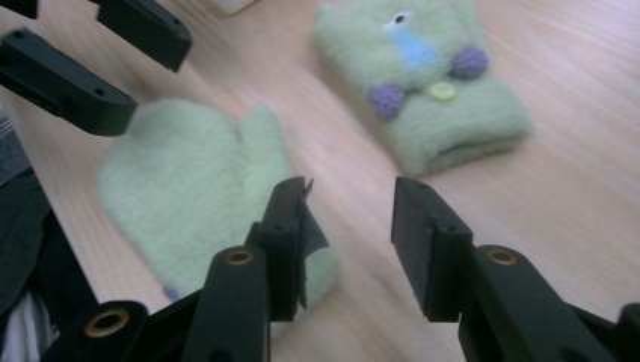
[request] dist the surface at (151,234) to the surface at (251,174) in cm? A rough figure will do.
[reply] 5 centimetres
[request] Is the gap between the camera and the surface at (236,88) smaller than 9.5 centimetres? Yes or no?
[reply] No
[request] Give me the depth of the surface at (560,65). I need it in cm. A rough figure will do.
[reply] 16 centimetres
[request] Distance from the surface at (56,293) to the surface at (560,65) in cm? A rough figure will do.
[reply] 34 centimetres
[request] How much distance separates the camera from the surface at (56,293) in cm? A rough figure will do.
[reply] 23 centimetres
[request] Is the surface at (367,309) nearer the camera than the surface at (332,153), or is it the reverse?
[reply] The surface at (367,309)
